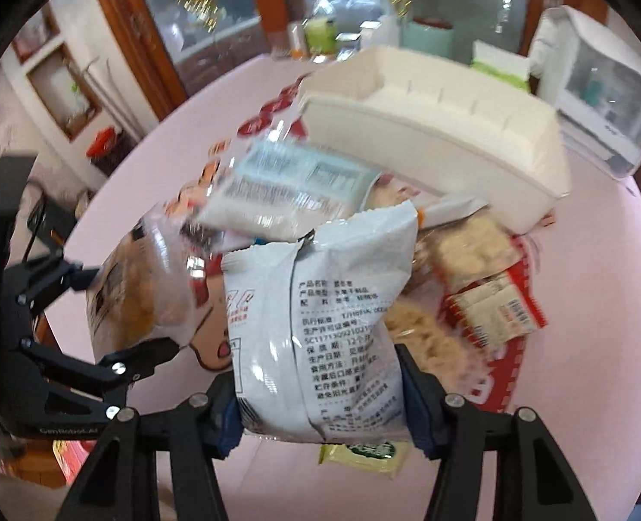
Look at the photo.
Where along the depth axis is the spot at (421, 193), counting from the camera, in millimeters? 271 mm
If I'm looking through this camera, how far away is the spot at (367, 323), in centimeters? 8.2 cm
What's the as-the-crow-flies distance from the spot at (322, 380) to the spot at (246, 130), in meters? 0.408 m
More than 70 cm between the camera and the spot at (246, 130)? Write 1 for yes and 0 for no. 0
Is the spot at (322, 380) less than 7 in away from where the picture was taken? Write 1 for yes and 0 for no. 1
